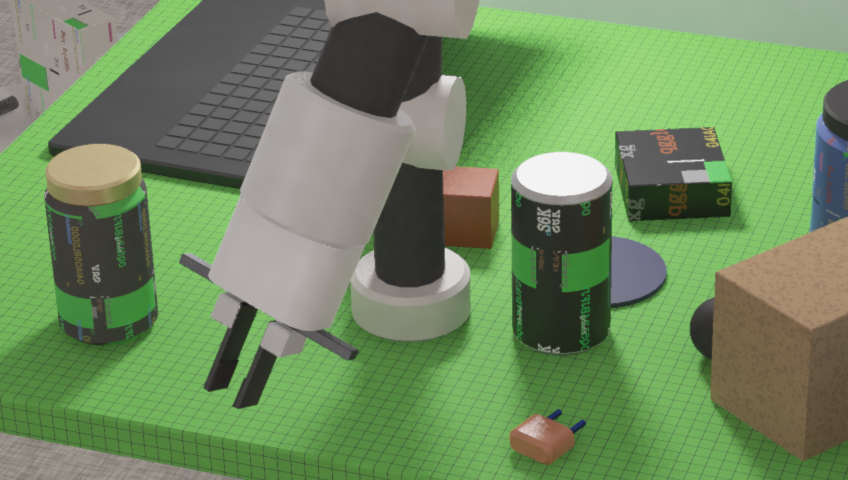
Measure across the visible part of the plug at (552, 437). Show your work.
Physical span ≈ 3.5 cm
Opposite edges: (521, 423), (572, 446)
Apparent span = sqrt((572 - 521)^2 + (446 - 423)^2) = 56 px
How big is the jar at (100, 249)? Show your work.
Physical span ≈ 13.5 cm
Opposite edges: (90, 144), (110, 344)
Apparent span = sqrt((110 - 90)^2 + (344 - 144)^2) = 201 px
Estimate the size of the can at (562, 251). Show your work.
Physical span ≈ 13.4 cm
Opposite edges: (562, 152), (562, 355)
Apparent span = 355 - 152 = 203 px
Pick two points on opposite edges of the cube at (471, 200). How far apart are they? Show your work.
Physical span ≈ 5.8 cm
Opposite edges: (471, 167), (471, 247)
Apparent span = 247 - 167 = 80 px
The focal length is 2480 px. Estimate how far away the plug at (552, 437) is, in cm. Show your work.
Depth = focal length * physical span / apparent span = 2480 * 3.5 / 56 = 155.0 cm
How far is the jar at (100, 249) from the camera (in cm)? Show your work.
Depth = focal length * physical span / apparent span = 2480 * 13.5 / 201 = 166.6 cm
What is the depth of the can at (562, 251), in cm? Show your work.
Depth = focal length * physical span / apparent span = 2480 * 13.4 / 203 = 163.7 cm
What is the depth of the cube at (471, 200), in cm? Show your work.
Depth = focal length * physical span / apparent span = 2480 * 5.8 / 80 = 179.8 cm
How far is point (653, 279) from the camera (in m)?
1.72
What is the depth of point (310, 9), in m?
2.10
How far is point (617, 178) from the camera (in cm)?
185.6
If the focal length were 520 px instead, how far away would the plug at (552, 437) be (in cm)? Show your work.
Depth = focal length * physical span / apparent span = 520 * 3.5 / 56 = 32.5 cm
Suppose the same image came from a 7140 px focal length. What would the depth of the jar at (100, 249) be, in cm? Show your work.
Depth = focal length * physical span / apparent span = 7140 * 13.5 / 201 = 479.6 cm
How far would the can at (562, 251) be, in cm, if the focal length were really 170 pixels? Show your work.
Depth = focal length * physical span / apparent span = 170 * 13.4 / 203 = 11.2 cm
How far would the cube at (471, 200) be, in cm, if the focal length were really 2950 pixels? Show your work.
Depth = focal length * physical span / apparent span = 2950 * 5.8 / 80 = 213.9 cm
